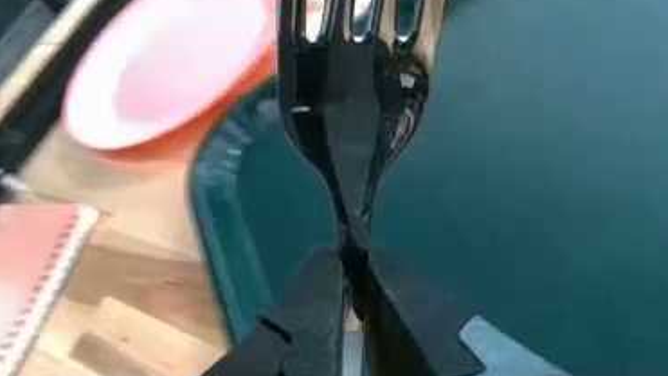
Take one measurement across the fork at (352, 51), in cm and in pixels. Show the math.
True span ≈ 2.8 cm
Edge pixels: (278, 33), (430, 70)
Span in the image = √((430 − 278)² + (70 − 33)²) = 156 px
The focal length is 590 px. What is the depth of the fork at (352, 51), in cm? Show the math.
Distance from the camera = focal length × true span ÷ span in the image = 590 × 2.8 ÷ 156 = 10.6 cm
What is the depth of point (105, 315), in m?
0.382
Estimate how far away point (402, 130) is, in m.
0.105
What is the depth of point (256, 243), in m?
0.352
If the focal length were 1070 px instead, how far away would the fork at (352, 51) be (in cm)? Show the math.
Distance from the camera = focal length × true span ÷ span in the image = 1070 × 2.8 ÷ 156 = 19.2 cm
